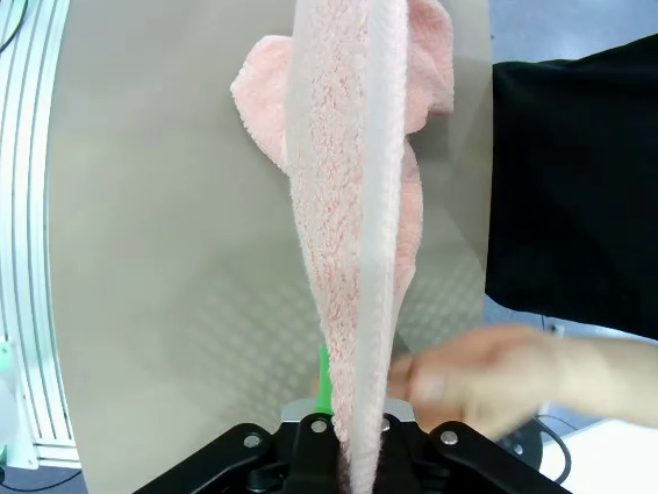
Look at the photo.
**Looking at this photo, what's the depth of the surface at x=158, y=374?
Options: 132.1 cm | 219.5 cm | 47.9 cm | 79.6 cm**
47.9 cm

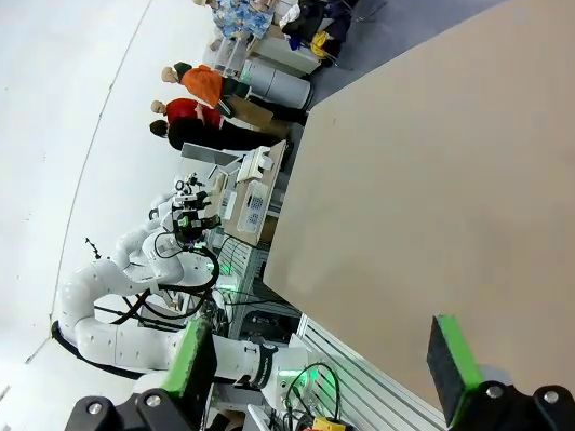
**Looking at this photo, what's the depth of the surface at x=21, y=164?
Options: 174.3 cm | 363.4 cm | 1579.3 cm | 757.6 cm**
363.4 cm

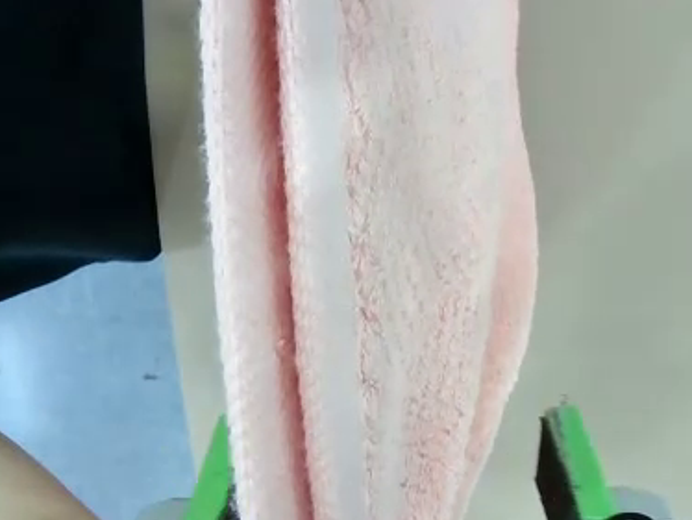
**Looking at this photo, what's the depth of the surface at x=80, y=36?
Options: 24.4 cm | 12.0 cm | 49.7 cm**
49.7 cm

